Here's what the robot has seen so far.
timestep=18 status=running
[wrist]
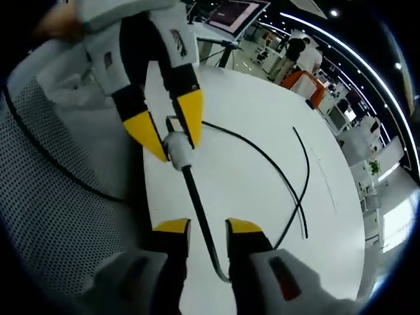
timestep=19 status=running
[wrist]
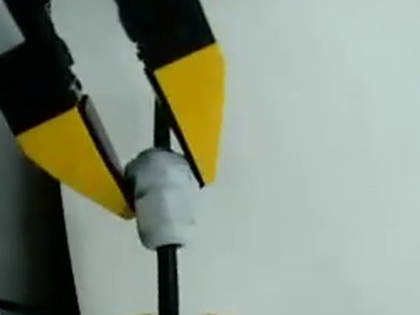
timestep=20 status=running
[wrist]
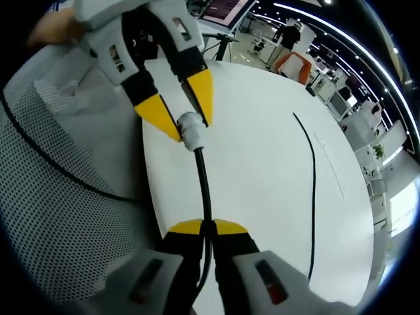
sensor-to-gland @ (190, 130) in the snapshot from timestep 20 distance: 107 mm
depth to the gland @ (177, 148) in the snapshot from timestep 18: 103 mm
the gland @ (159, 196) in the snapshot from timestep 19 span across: 20 mm
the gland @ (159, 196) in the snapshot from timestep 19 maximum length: 32 mm
